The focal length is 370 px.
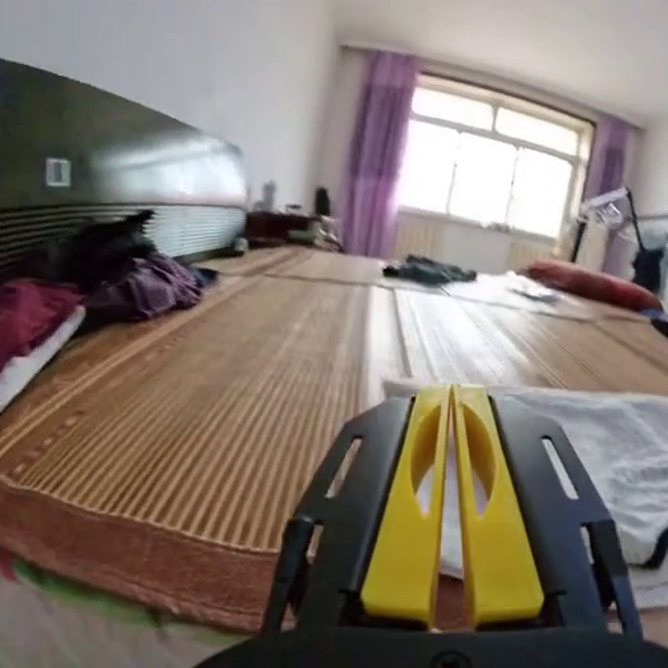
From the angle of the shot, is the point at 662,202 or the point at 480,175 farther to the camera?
the point at 480,175

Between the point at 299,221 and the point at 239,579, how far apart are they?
3174mm

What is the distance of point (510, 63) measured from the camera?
4320 mm

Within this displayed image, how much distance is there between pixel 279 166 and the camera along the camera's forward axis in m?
4.065

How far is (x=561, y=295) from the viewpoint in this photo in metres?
1.822

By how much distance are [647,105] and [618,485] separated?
6.525m

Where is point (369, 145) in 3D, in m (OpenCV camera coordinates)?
(0.385, -2.769, 5.242)

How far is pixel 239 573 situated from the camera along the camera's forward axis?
10.98 inches

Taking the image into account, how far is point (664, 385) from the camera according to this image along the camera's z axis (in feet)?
2.450

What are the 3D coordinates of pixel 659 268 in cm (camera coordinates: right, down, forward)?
(338.6, -84.8, 298.0)

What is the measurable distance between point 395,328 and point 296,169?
4245 mm

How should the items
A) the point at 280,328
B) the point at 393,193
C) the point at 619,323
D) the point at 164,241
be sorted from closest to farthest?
the point at 280,328 < the point at 619,323 < the point at 164,241 < the point at 393,193

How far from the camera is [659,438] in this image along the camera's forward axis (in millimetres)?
452

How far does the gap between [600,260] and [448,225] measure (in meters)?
2.404

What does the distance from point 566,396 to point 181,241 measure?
206.0 centimetres

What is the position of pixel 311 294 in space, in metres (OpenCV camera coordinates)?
(-0.081, -0.138, 1.326)

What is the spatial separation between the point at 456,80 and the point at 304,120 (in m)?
2.574

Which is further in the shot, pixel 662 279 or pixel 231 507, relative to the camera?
pixel 662 279

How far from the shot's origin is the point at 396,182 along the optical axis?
534.1 centimetres

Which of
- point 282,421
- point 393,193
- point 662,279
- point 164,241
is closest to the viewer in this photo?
point 282,421

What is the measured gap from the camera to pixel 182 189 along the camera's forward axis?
207.9 centimetres

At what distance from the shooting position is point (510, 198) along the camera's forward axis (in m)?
5.429

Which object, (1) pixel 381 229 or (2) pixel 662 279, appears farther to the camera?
(1) pixel 381 229
